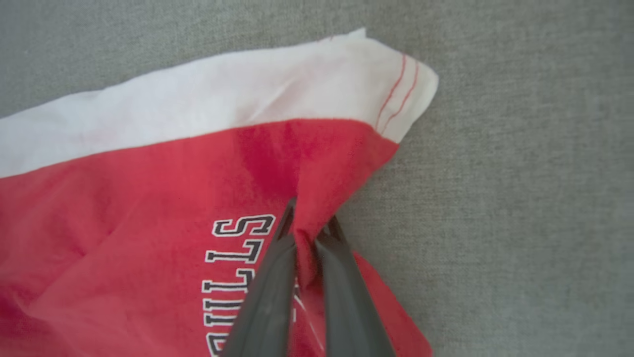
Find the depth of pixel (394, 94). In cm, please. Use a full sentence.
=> Seen from the camera, pixel (394, 94) lies at a depth of 8.4 centimetres.
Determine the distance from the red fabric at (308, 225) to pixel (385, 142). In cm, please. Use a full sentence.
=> distance from the red fabric at (308, 225) to pixel (385, 142) is roughly 4.0 centimetres
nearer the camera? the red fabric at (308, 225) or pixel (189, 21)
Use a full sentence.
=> Of the red fabric at (308, 225) and pixel (189, 21), the shallower in depth is the red fabric at (308, 225).
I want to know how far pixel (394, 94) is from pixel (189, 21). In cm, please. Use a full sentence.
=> From pixel (394, 94) to pixel (189, 21) it is 9.6 centimetres.
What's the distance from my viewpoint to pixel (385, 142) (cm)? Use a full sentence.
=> The depth of pixel (385, 142) is 8.8 centimetres.
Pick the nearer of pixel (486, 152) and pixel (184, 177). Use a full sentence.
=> Between pixel (486, 152) and pixel (184, 177), the one more in the foreground is pixel (486, 152).
